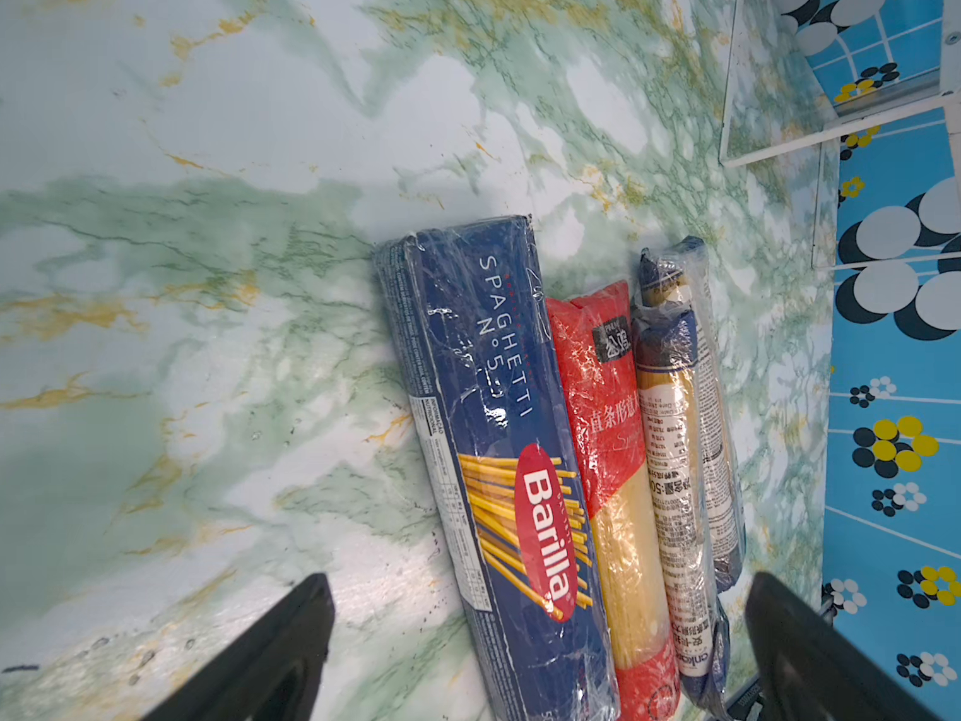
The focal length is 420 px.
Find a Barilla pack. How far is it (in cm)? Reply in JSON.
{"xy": [495, 426], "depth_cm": 18.3}
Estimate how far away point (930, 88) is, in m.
0.615
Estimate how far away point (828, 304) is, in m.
0.636
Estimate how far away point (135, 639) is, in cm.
13.6
